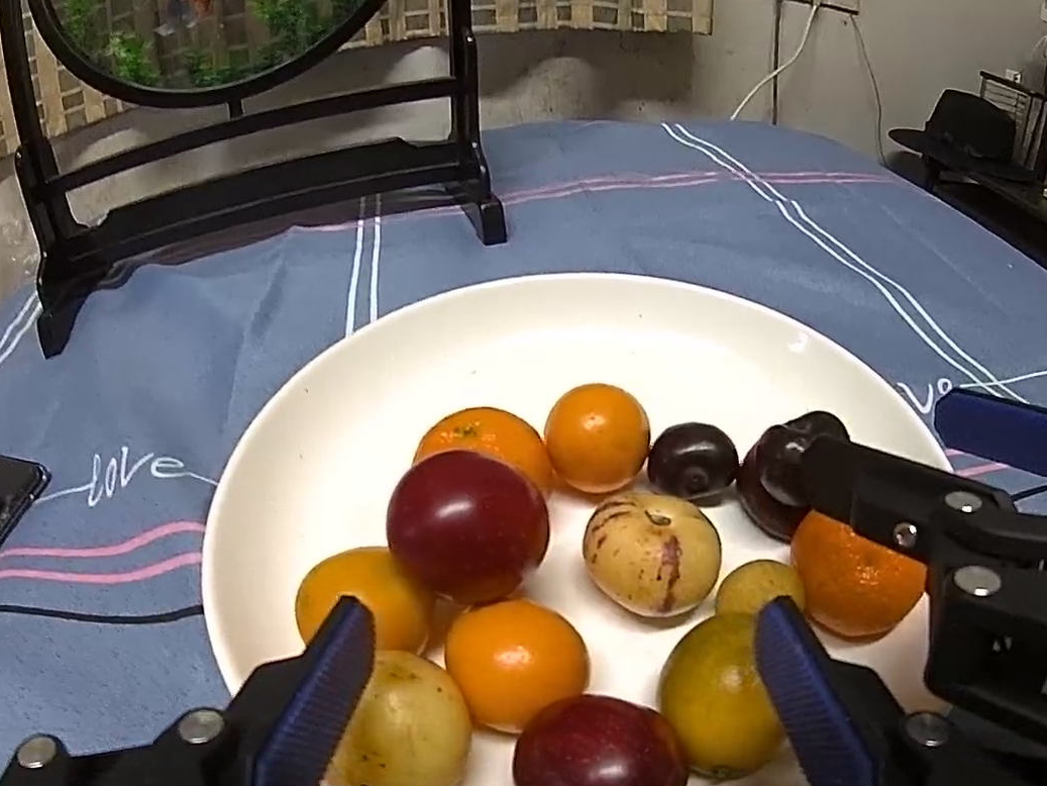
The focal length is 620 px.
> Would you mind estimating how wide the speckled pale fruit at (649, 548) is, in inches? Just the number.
1.5
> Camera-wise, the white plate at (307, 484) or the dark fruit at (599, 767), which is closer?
dark fruit
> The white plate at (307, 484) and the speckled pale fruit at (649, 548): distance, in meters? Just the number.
0.128
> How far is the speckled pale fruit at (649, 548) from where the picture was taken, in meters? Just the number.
0.167
